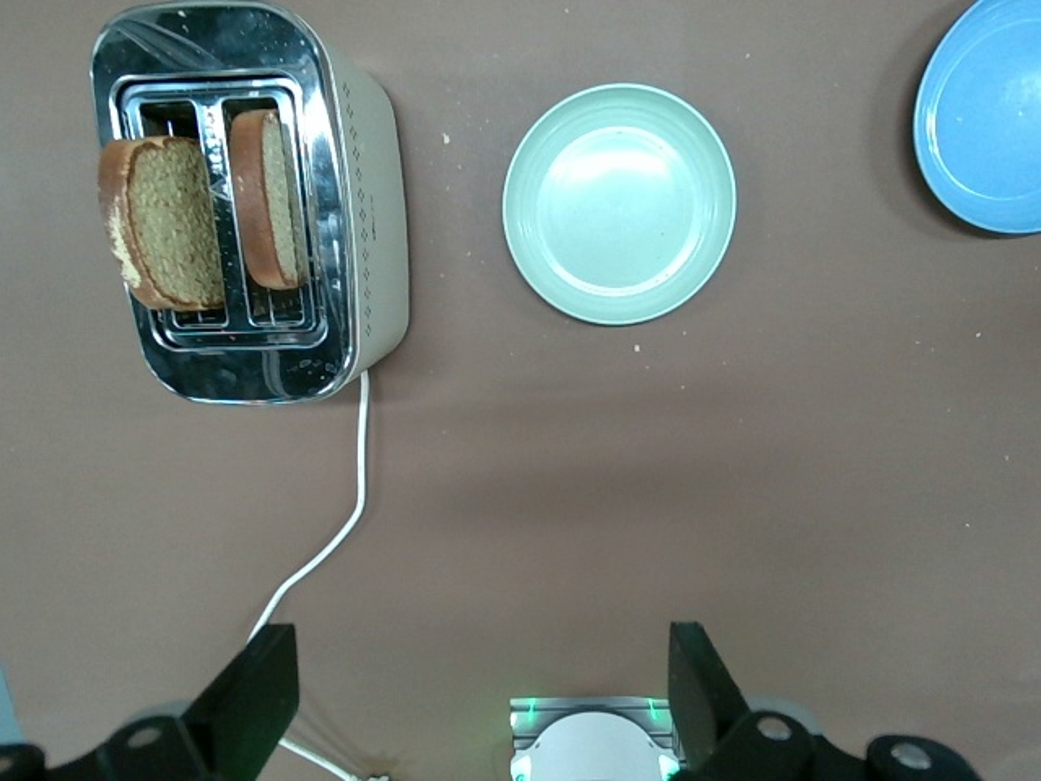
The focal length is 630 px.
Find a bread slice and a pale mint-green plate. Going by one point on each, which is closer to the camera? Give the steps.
Bread slice: at (265, 212), depth ~ 35.5 cm
Pale mint-green plate: at (620, 196), depth ~ 54.9 cm
Comparison: 35.5 < 54.9
Closer to the camera: bread slice
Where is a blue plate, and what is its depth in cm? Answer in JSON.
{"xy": [978, 109], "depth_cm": 51.7}
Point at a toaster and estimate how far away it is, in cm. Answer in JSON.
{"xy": [179, 69], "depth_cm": 37.4}
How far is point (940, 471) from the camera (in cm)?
61.0
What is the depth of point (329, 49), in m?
0.396
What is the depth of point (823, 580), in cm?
64.4
